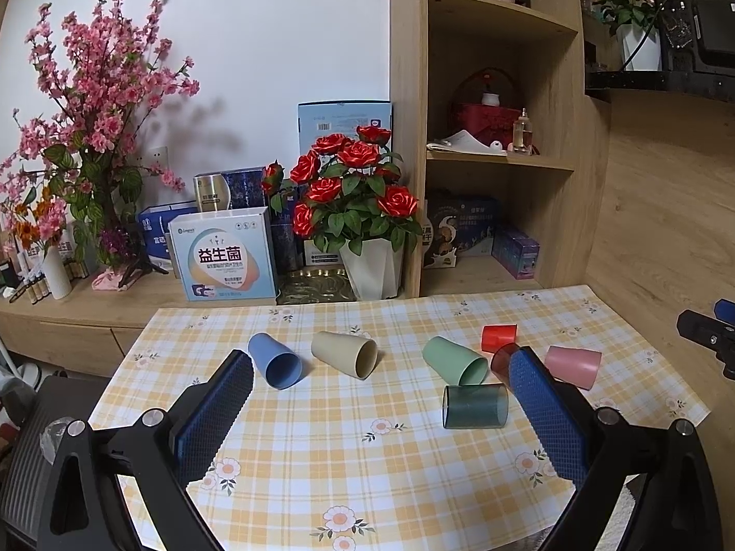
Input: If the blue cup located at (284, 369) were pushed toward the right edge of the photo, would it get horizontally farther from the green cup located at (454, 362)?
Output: no
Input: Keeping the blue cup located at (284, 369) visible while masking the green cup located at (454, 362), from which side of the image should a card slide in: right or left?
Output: right
